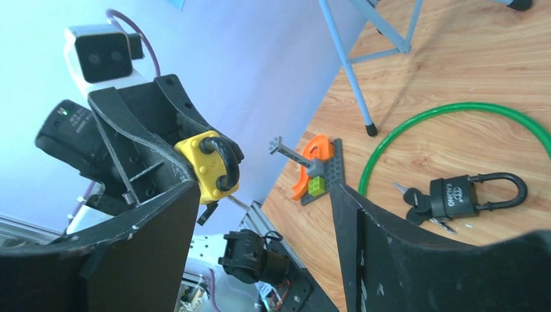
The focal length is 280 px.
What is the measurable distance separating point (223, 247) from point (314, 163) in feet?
0.866

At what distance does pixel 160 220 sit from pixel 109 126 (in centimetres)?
15.4

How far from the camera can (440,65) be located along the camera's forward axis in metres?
0.508

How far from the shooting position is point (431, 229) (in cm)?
38.4

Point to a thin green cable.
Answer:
(448, 110)

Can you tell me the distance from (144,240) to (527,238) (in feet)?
0.306

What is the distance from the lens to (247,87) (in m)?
0.793

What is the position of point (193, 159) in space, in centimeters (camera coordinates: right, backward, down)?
(-5.0, -17.5, 0.3)

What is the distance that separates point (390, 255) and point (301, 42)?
830mm

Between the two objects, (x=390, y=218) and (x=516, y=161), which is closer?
(x=390, y=218)

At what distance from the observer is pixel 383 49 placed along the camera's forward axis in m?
0.680

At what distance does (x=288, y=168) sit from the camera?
79.3cm

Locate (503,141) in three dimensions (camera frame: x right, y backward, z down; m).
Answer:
(0.301, -0.360, -0.017)

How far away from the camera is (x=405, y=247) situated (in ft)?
0.202

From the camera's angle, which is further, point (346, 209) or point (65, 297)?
point (346, 209)

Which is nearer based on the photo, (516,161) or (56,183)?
(516,161)

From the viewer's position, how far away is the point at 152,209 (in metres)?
0.102

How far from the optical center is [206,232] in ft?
2.789
